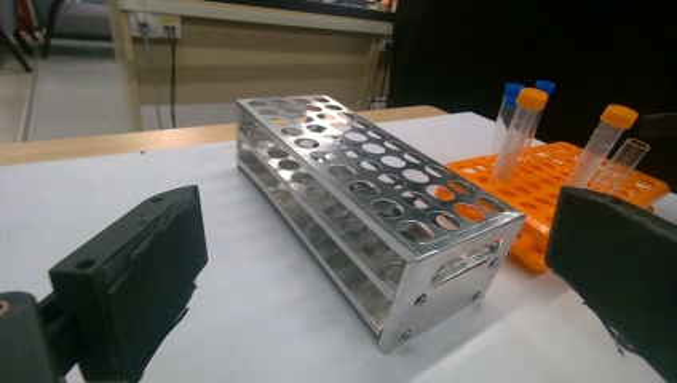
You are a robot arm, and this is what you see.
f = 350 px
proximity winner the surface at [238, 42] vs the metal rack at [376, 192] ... The metal rack at [376, 192].
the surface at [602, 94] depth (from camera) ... 102.5 centimeters.
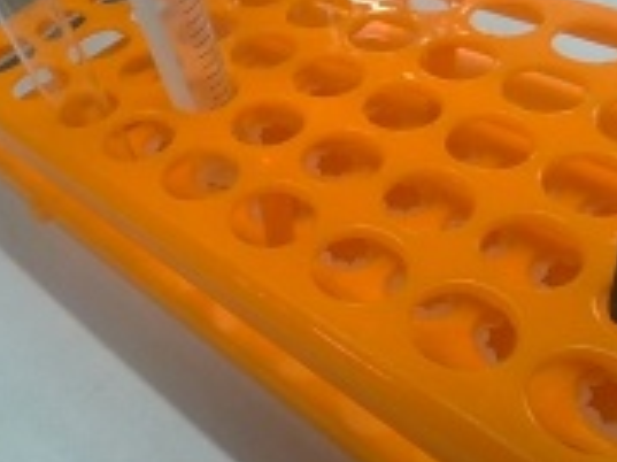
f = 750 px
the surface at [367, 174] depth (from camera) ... 17.4 centimeters.
